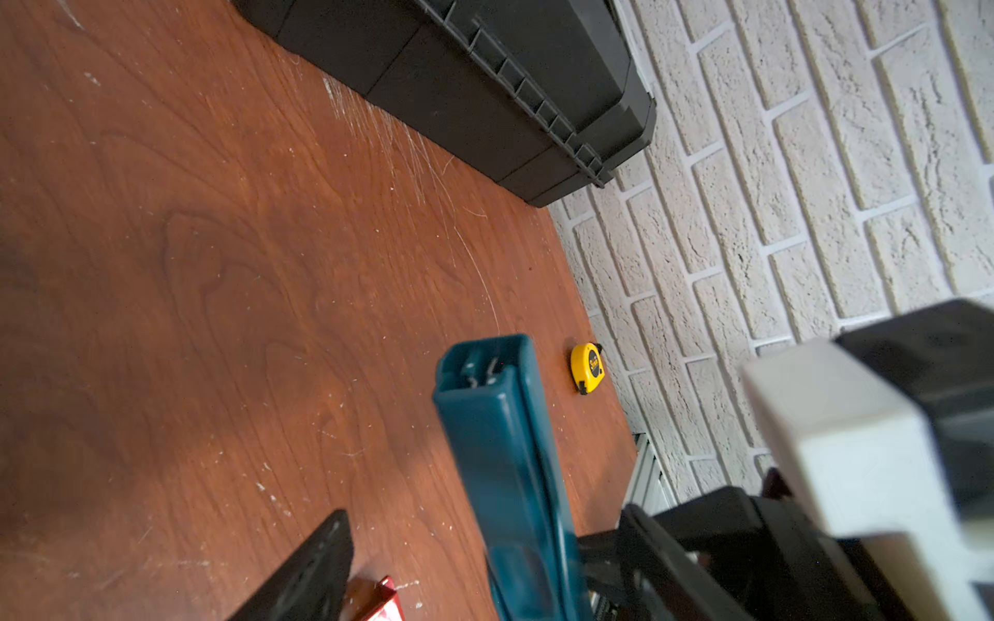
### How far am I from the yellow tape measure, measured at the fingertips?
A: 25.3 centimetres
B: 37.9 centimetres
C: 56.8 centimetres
B

